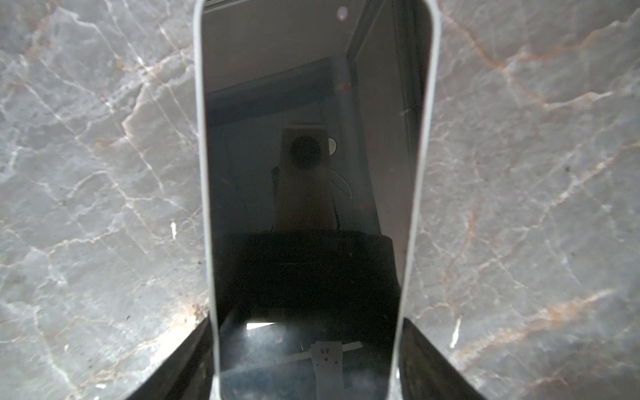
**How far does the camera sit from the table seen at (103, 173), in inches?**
3.3 inches

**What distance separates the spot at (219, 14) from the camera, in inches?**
3.0 inches

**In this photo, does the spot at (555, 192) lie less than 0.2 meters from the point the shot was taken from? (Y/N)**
Y

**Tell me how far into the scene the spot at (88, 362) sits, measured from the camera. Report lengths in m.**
0.099 meters

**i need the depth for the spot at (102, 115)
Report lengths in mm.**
81 millimeters

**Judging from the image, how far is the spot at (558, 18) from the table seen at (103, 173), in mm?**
171 millimeters

